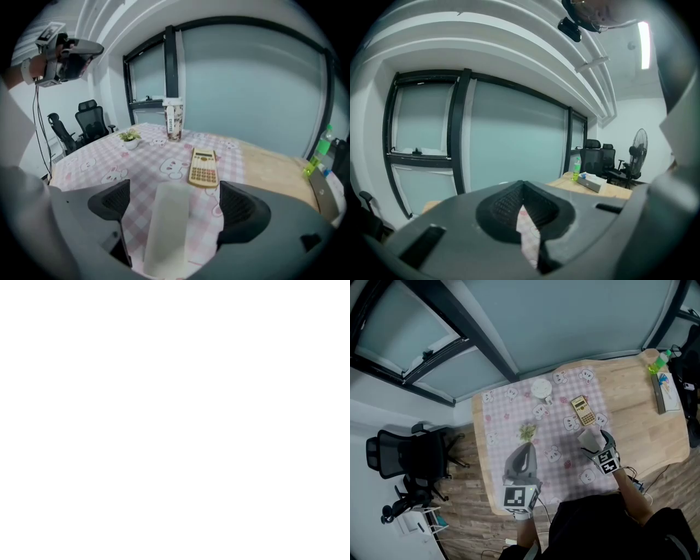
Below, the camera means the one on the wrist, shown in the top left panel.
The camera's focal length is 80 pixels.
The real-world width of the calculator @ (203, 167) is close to 0.073m.
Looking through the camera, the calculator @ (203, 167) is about 0.213m away.
